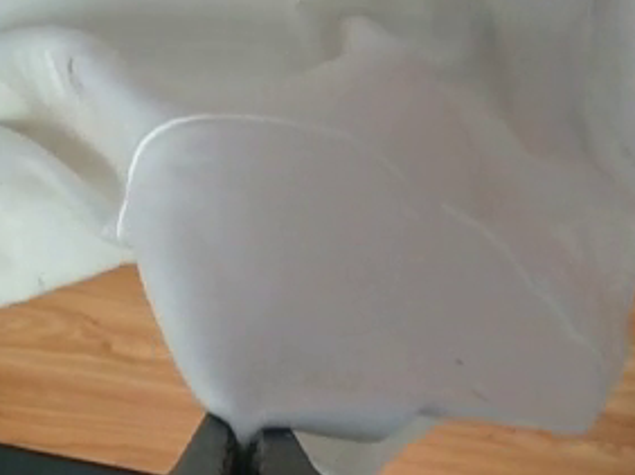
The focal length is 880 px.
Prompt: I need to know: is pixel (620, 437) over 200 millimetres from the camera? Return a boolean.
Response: True

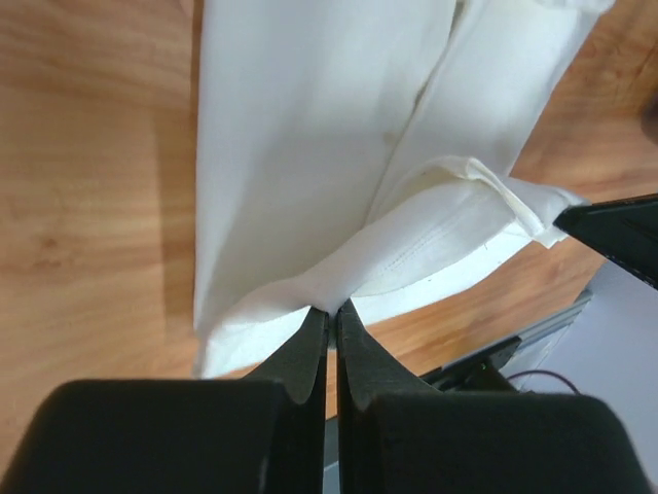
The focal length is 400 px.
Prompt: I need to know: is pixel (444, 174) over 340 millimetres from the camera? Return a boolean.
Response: False

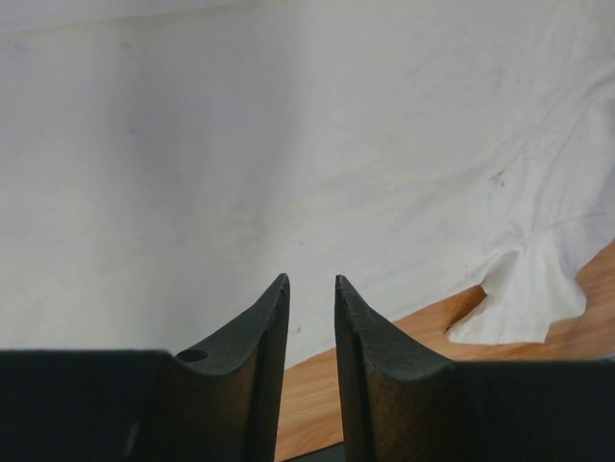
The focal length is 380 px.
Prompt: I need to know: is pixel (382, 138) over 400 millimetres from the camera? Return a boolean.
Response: False

